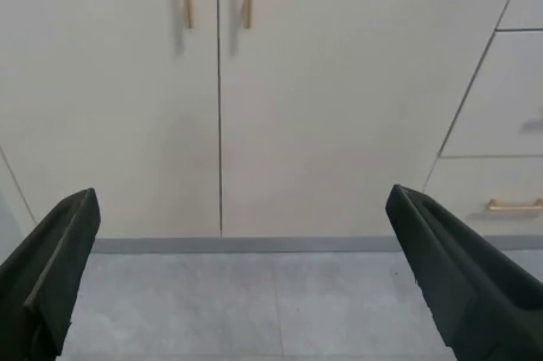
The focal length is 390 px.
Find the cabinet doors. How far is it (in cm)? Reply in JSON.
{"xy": [314, 118], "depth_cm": 66.8}
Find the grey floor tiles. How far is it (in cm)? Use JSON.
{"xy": [242, 320], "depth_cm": 85.0}
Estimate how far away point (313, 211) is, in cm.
81.9
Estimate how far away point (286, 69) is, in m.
0.609
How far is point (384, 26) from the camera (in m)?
0.562
